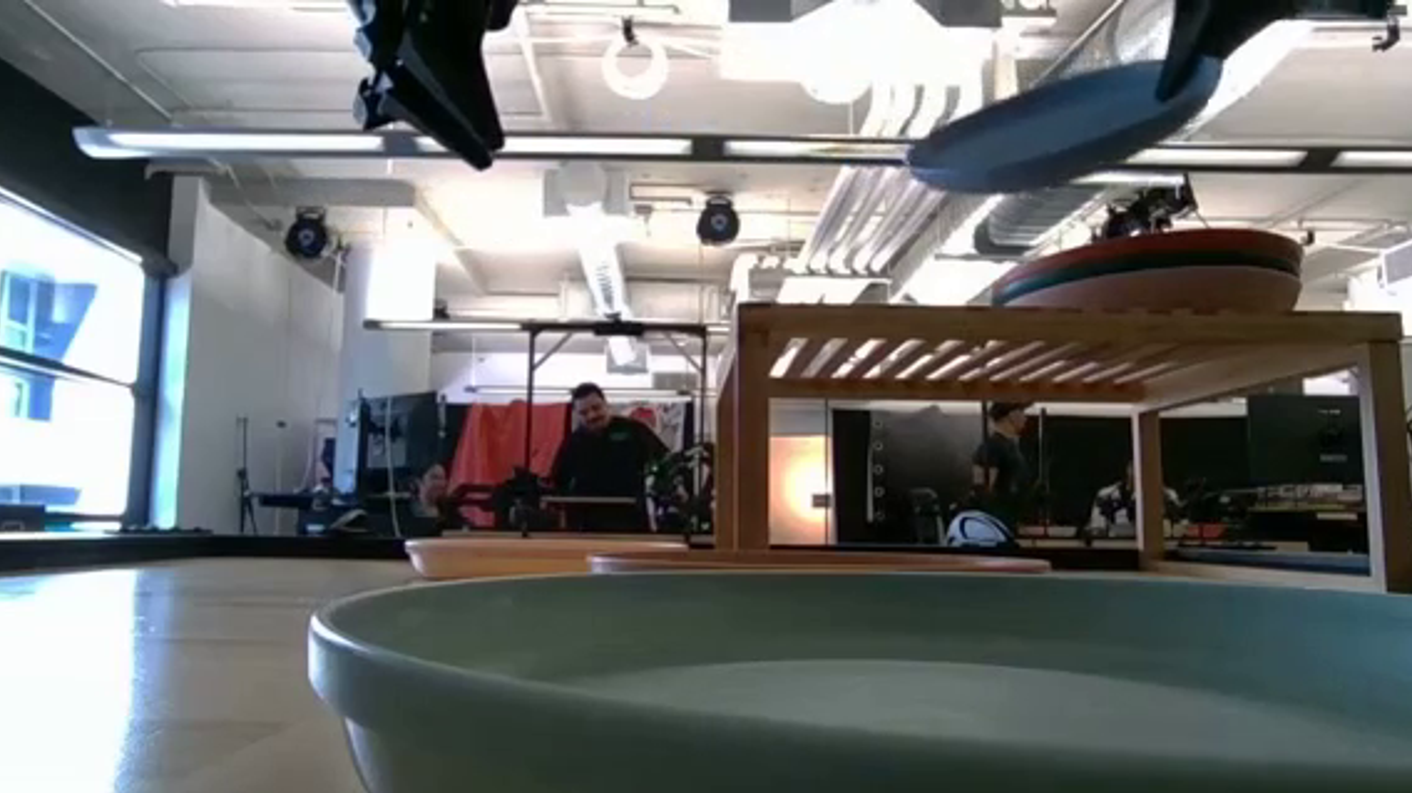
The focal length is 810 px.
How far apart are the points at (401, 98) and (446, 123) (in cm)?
3.0
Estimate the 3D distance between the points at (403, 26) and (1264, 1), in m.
0.527
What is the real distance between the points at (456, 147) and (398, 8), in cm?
8.2
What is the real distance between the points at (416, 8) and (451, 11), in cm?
2.2
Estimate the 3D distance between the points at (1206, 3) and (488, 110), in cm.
45.5
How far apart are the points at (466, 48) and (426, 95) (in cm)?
4.7
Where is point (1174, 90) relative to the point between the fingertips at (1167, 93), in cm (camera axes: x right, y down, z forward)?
0.0, 0.2, -0.8
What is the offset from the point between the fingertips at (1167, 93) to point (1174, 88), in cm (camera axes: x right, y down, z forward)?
0.0, 0.1, -0.9
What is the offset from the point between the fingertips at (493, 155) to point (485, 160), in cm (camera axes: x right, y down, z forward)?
-0.7, 0.0, 0.8
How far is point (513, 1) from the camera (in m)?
0.539
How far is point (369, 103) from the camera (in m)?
0.539
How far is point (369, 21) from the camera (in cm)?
48.3
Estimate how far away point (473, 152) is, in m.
0.522
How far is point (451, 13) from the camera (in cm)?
46.8
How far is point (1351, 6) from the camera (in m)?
0.502
